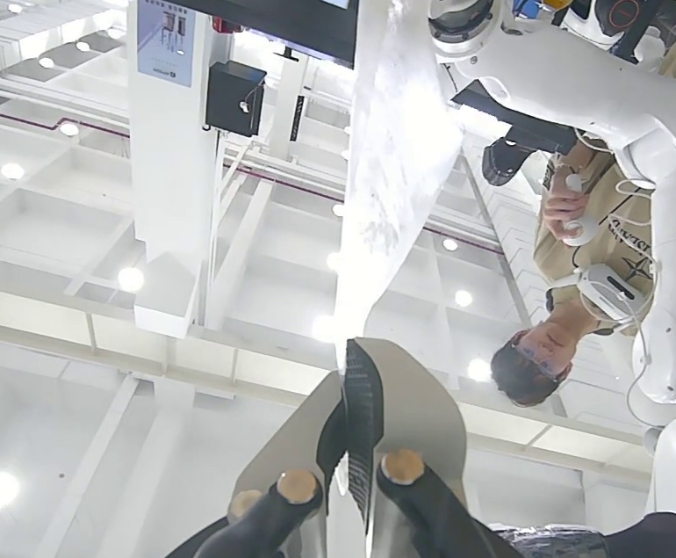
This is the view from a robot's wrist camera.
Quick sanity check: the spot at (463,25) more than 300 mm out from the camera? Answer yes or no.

yes

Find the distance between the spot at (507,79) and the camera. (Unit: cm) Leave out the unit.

43

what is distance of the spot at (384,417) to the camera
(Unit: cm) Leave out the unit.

9

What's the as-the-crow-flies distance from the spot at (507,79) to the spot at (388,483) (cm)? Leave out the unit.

45

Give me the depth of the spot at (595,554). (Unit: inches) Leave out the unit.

14

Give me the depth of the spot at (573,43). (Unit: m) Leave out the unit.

0.41

